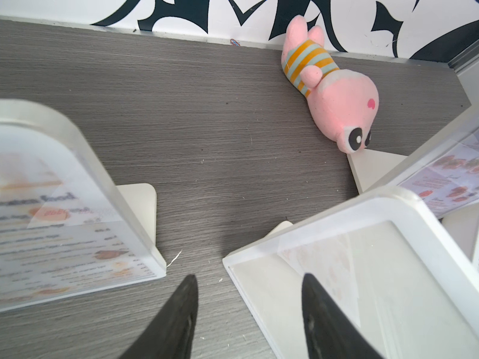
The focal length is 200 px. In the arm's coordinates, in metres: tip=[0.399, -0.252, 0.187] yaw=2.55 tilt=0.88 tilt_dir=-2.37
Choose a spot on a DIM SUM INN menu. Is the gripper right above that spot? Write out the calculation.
DIM SUM INN menu: at (463, 176)
Spot straight below the gripper: (214, 270)
Offset right in the image ≈ 0.283 m
Offset up in the image ≈ 0.095 m
Image right, in the arm's axes = (cos(yaw), sin(yaw)) = (cos(2.55), sin(2.55)) = (-0.830, 0.558)
Image up, in the arm's axes = (-sin(yaw), cos(yaw)) = (-0.558, -0.830)
Move = offset right * image right + offset up * image up = 0.283 * (-0.830, 0.558) + 0.095 * (-0.558, -0.830) = (-0.288, 0.079) m
New position = tip + move = (0.399, -0.252) + (-0.288, 0.079) = (0.111, -0.173) m
Distance to move = sqrt((-0.288)^2 + 0.079^2) = 0.299 m
Lined up (within 0.02 m)? 0.299 >= 0.02, so no
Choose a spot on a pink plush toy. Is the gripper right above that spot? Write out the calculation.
Pink plush toy: at (341, 94)
Spot straight below the gripper: (214, 270)
Offset right in the image ≈ 0.155 m
Offset up in the image ≈ 0.208 m
Image right, in the arm's axes = (cos(yaw), sin(yaw)) = (cos(2.55), sin(2.55)) = (-0.830, 0.558)
Image up, in the arm's axes = (-sin(yaw), cos(yaw)) = (-0.558, -0.830)
Move = offset right * image right + offset up * image up = 0.155 * (-0.830, 0.558) + 0.208 * (-0.558, -0.830) = (-0.245, -0.086) m
New position = tip + move = (0.399, -0.252) + (-0.245, -0.086) = (0.154, -0.338) m
Distance to move = sqrt((-0.245)^2 + (-0.086)^2) = 0.260 m
Lined up (within 0.02 m)? 0.260 >= 0.02, so no
